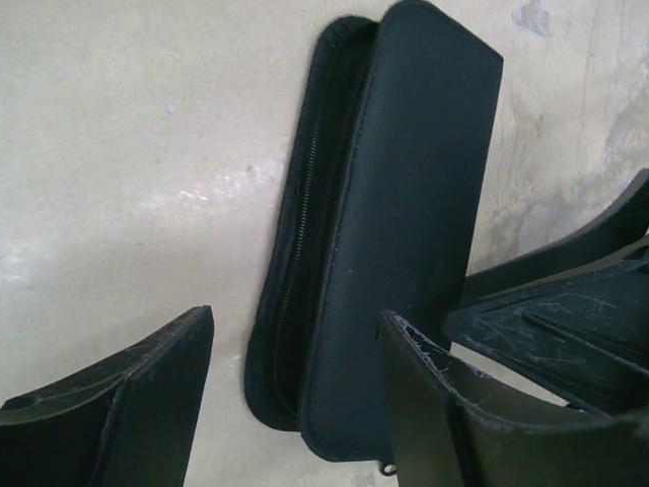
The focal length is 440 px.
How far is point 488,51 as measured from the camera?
243 mm

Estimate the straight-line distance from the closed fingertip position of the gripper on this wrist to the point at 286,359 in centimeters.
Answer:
7.1

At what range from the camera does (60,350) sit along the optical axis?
0.593 ft

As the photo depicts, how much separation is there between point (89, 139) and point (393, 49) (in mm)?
147

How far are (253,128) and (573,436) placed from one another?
19.4 cm

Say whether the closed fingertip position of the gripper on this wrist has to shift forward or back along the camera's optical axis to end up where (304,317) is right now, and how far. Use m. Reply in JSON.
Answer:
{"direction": "forward", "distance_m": 0.065}

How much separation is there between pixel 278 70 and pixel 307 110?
0.078 ft

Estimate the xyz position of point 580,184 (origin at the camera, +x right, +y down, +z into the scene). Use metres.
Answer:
(0.170, -0.039, 0.291)

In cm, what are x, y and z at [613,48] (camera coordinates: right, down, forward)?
(19.9, -13.5, 30.2)

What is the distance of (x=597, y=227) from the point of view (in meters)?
0.220

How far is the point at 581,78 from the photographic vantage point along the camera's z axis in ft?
0.955

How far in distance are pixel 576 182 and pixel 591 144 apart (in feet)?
0.097

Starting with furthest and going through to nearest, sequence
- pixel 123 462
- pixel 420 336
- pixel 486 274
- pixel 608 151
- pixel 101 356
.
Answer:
1. pixel 608 151
2. pixel 486 274
3. pixel 101 356
4. pixel 420 336
5. pixel 123 462

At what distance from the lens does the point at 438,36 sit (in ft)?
0.740

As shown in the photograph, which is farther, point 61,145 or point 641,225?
point 641,225

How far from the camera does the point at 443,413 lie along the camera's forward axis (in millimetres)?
74

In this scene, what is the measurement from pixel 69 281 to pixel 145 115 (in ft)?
0.261

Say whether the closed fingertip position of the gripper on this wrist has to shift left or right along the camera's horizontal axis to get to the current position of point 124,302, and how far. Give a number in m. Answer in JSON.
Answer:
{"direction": "left", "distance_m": 0.078}

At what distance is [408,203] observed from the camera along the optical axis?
22.0 centimetres

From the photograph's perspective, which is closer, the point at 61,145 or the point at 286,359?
the point at 61,145

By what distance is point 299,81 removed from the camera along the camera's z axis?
219 mm

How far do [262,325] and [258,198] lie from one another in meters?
0.061

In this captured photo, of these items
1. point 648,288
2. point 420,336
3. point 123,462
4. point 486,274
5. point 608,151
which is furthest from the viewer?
point 608,151

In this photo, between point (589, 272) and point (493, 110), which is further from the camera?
point (493, 110)

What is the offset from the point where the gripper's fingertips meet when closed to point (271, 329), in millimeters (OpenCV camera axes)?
(-15, 16, 62)

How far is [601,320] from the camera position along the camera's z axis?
16.9 cm

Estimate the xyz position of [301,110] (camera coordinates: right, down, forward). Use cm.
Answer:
(-1.2, -6.7, 21.9)
